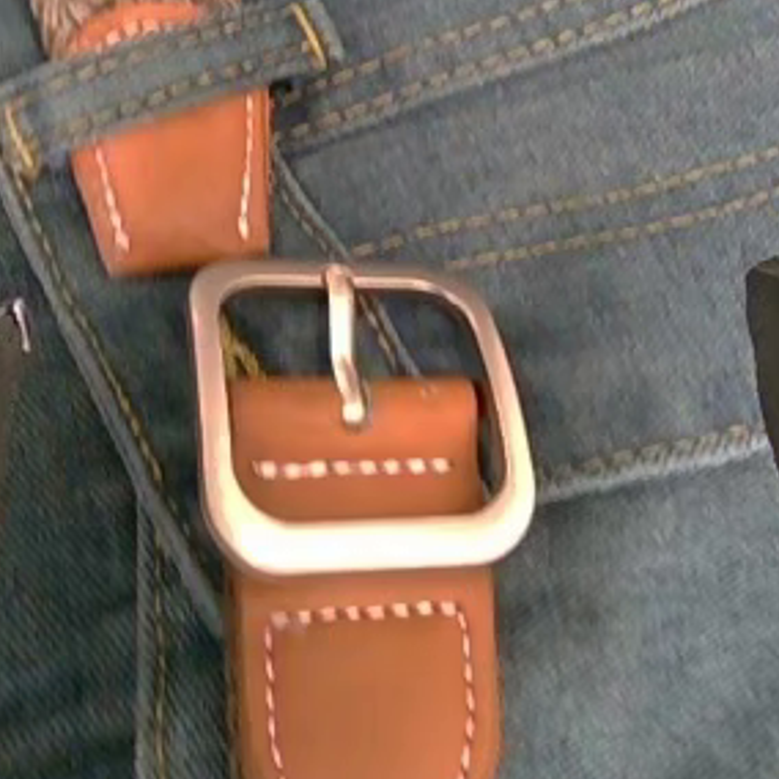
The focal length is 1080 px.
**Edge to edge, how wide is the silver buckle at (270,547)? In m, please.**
The width of the silver buckle at (270,547) is 0.037 m.

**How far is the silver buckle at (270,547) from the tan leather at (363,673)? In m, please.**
The straight-line distance between the silver buckle at (270,547) and the tan leather at (363,673) is 0.017 m.

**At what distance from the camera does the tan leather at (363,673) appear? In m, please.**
The estimated depth of the tan leather at (363,673) from the camera is 0.115 m.

